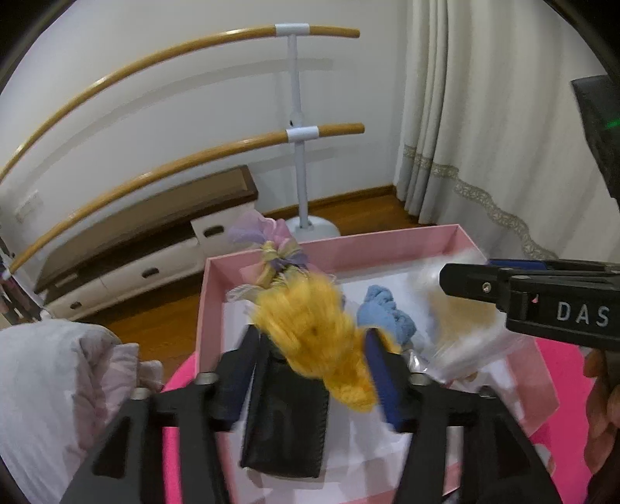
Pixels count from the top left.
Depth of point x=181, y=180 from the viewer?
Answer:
100.6 cm
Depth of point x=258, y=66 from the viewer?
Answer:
73.8 cm
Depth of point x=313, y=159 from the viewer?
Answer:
121.6 cm
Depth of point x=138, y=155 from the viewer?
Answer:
80.2 cm
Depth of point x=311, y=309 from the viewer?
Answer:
11.4 cm
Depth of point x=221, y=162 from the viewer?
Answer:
102.9 cm
